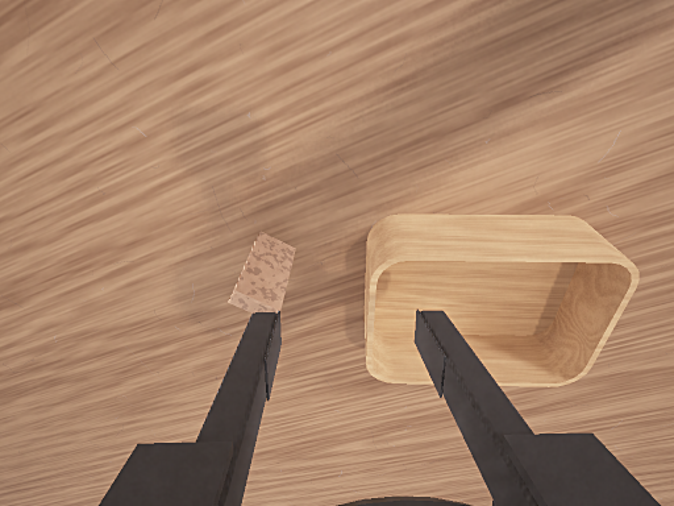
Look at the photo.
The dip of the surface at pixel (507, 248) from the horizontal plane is 90°.
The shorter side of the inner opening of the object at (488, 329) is 8.4 cm.
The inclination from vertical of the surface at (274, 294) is 0°.
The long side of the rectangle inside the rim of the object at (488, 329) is 11.8 cm.
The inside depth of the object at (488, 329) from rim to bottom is 3.7 cm.
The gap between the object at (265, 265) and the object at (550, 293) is 4.1 cm.
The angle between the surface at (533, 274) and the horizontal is 0°.
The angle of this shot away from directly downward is 33°.
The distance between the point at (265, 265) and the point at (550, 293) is 17.1 cm.
